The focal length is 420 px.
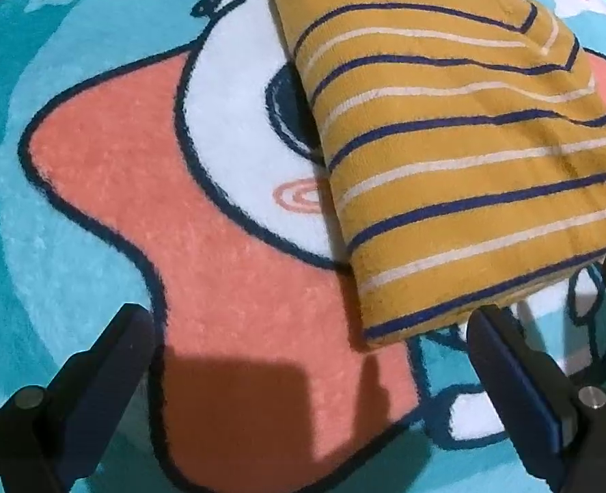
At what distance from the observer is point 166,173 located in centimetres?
22.4

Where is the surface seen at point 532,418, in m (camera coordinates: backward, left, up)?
(-0.078, -0.050, -0.040)

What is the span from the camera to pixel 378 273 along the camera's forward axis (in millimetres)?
176

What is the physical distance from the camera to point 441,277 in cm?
17.2

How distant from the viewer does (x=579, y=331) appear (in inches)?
9.01

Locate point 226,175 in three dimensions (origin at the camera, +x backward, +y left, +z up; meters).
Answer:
(-0.228, 0.043, 0.039)

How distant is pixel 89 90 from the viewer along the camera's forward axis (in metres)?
0.234

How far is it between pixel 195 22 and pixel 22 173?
158 millimetres

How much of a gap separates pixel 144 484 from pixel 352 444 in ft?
0.342

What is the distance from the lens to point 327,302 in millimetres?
215

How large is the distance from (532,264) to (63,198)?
25.1 centimetres

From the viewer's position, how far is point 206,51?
0.252m

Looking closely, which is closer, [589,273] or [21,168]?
[21,168]

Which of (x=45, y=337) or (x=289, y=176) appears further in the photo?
(x=289, y=176)

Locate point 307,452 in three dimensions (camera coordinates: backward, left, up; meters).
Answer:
(-0.189, -0.002, -0.102)

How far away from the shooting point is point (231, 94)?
0.244m

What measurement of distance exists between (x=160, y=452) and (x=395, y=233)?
15.2cm

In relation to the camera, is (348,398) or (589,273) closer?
(348,398)

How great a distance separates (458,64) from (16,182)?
0.883 ft

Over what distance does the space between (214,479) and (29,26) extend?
33.3cm

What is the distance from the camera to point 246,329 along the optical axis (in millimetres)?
205
